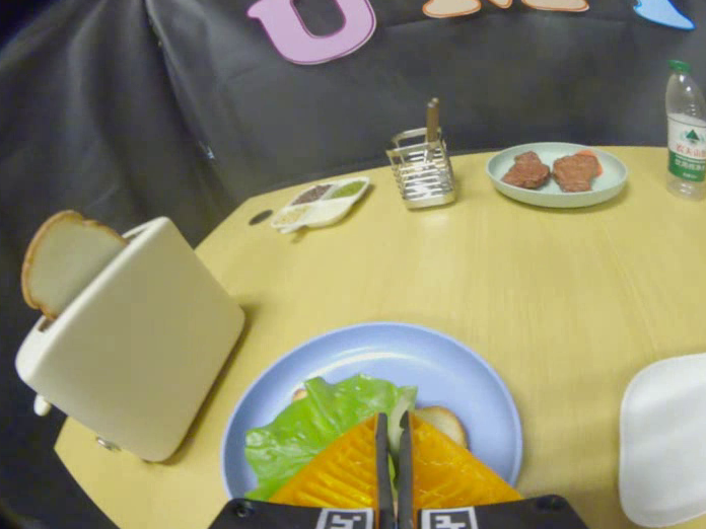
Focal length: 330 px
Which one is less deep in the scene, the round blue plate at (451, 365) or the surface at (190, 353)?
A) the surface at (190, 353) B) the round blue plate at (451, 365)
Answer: B
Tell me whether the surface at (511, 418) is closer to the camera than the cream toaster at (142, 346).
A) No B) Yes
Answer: B
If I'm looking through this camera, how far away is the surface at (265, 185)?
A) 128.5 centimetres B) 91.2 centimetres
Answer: B
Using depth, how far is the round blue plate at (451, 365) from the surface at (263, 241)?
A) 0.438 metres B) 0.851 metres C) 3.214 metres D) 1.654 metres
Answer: A
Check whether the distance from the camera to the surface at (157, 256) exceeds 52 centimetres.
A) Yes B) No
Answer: B
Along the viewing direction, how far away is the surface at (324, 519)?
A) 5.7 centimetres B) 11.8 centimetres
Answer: A
